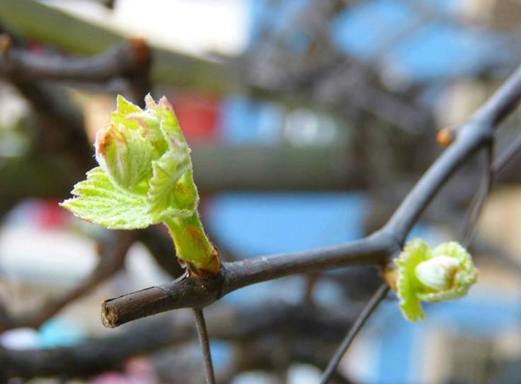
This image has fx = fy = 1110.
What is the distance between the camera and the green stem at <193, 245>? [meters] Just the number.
0.190
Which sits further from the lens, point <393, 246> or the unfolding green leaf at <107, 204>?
point <393, 246>
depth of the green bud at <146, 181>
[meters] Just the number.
0.183
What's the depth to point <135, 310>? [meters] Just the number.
0.174
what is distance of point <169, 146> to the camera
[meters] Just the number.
0.177
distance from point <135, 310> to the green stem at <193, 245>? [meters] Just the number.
0.020
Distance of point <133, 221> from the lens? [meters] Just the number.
0.185
